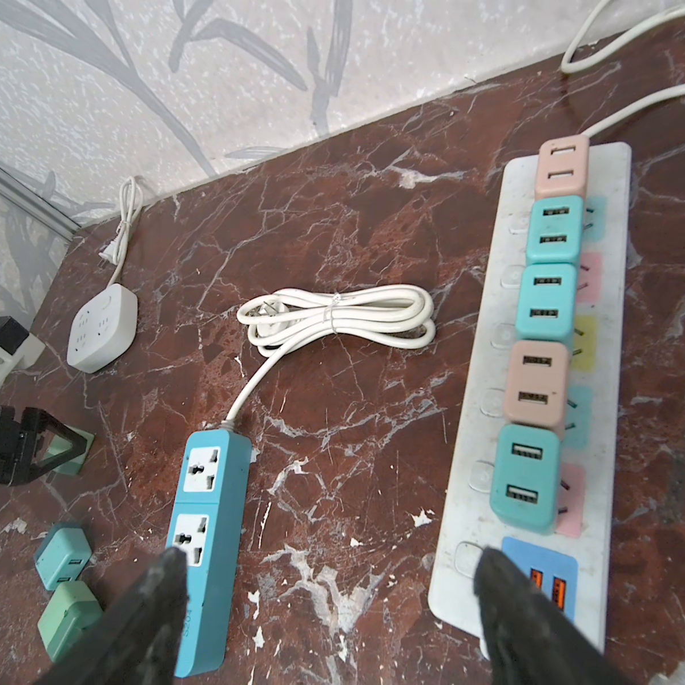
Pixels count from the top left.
Turned upside down by a half turn, would the image show the short blue power strip @ 206,507 in its left half? Answer in JSON.
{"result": "no"}
A curtain drawn sideways across the camera's view hides the long white power strip @ 463,515 sooner than the short blue power strip @ 206,507. Was it drawn from the left or right? Answer in JSON.
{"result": "right"}
Hit the long white power strip @ 463,515 sideways toward the nearest side edge of the frame. Which way is that, left or right? Answer in JSON.
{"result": "right"}
